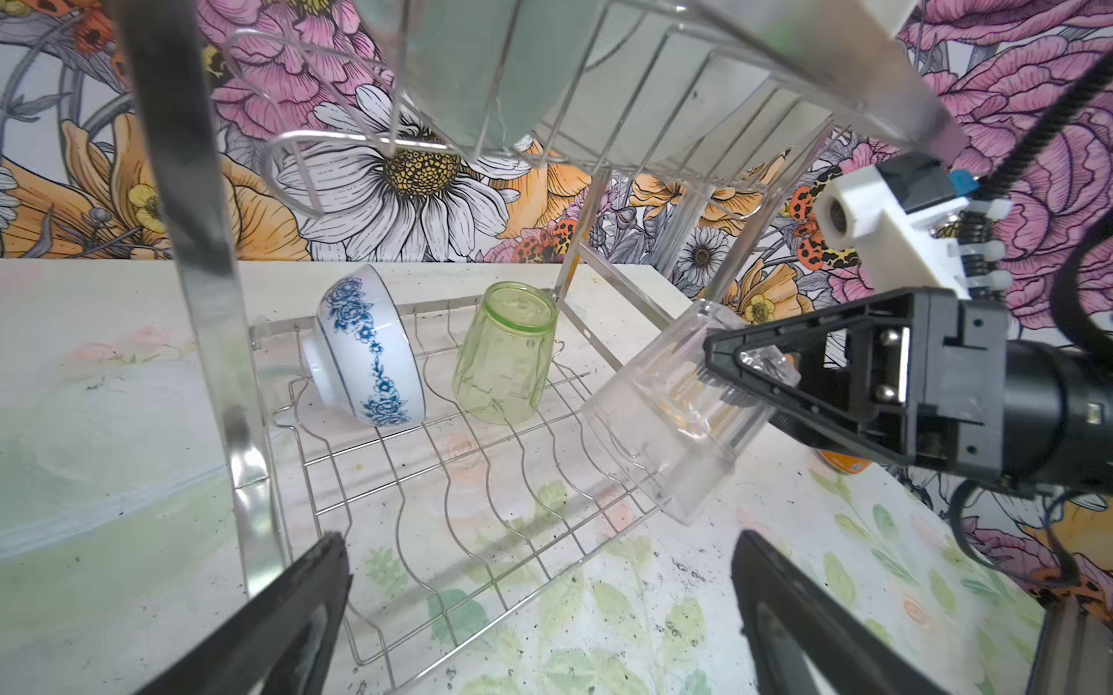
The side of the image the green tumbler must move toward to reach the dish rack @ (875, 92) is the right.
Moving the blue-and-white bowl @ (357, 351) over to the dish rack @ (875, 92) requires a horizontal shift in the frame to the right.
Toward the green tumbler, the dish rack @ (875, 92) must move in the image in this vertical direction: down.
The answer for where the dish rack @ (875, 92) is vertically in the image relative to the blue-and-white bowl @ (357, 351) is up.
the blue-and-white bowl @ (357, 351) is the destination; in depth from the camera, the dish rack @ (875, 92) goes farther
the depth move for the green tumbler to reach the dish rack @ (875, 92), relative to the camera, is closer
